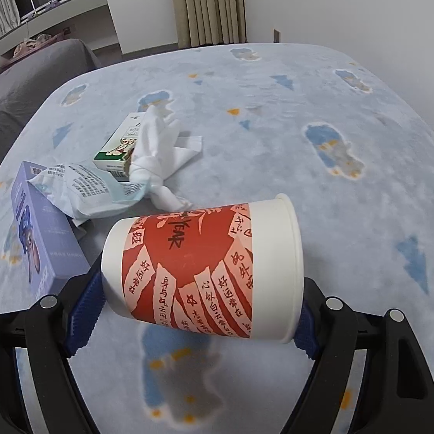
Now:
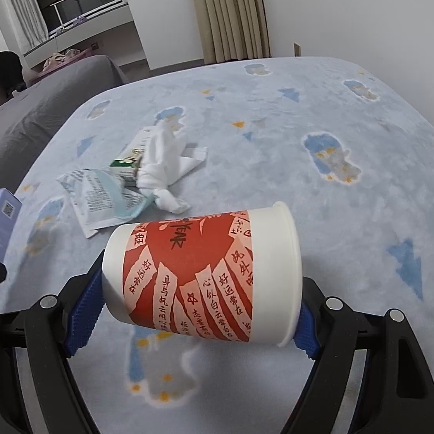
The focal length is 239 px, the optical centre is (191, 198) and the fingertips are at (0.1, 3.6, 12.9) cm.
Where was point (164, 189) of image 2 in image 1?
[162, 185]
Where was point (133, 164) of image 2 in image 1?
[123, 157]
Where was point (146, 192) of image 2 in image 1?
[141, 189]
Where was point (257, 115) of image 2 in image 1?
[252, 102]
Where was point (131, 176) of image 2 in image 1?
[121, 170]
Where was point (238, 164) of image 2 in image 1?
[240, 156]
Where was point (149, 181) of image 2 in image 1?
[144, 177]
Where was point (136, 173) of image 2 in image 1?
[127, 167]
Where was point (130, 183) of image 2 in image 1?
[120, 179]
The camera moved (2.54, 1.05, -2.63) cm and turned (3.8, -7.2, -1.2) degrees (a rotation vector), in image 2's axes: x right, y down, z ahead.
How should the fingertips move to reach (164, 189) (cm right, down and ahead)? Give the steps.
In image 1: (162, 185)
Lens distortion: small
Without the rotation = (162, 185) rotated by (-3.8, 7.2, 1.2) degrees = (192, 201)
Parallax in x = 192 - 164 = 28 px
Pixels from centre = 192 - 191 = 1 px
Depth = (focal length · move right - pixels from centre · move ahead) / parallax = (239 · 2.54 - 1 · (-2.63)) / 28 = (607.06 - (-2.63)) / 28 = 609.69 / 28 = 21.8 cm
Right of the camera = (x - centre x) · depth / focal length = (164 - 191) · 21.8 / 239 = -2.5 cm
Down from the camera = (y - centre y) · depth / focal length = (189 - 198) · 21.8 / 239 = -0.8 cm
Offset = (right, down, depth) - fingertips = (-2.5, -0.8, 21.8) - (0.1, 3.6, 12.9) = (-2.6, -4.4, 8.9) cm
If I closed now, would that point be between the fingertips? no
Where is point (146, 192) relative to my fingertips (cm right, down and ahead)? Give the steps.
In image 1: (141, 189)
Lens distortion: small
Without the rotation = (141, 189) rotated by (-3.8, 7.2, 1.2) degrees = (172, 204)
Parallax in x = 172 - 146 = 26 px
Pixels from centre = 172 - 191 = -19 px
Depth = (focal length · move right - pixels from centre · move ahead) / parallax = (239 · 2.54 - (-19) · (-2.63)) / 26 = (607.06 - 49.97) / 26 = 557.09 / 26 = 21.4 cm
Right of the camera = (x - centre x) · depth / focal length = (146 - 191) · 21.4 / 239 = -4.0 cm
Down from the camera = (y - centre y) · depth / focal length = (192 - 198) · 21.4 / 239 = -0.5 cm
Offset = (right, down, depth) - fingertips = (-4.0, -0.5, 21.4) - (0.1, 3.6, 12.9) = (-4.1, -4.1, 8.5) cm
If I closed now, would that point be between the fingertips? no
